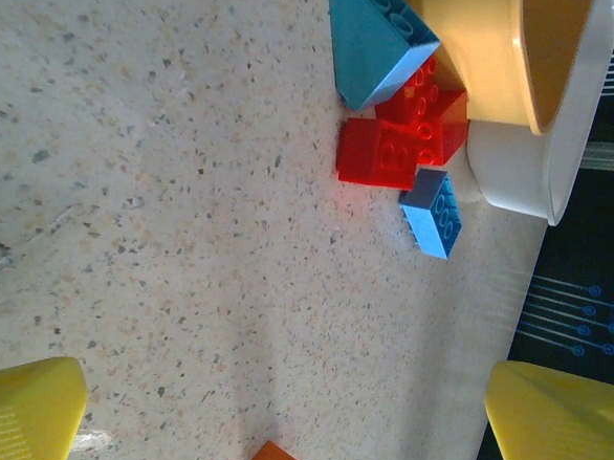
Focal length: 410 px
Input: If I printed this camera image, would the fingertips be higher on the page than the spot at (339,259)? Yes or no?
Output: No
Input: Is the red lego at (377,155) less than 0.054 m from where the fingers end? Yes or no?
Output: No
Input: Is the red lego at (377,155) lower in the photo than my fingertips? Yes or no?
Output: No
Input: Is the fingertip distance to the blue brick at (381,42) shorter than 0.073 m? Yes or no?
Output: No
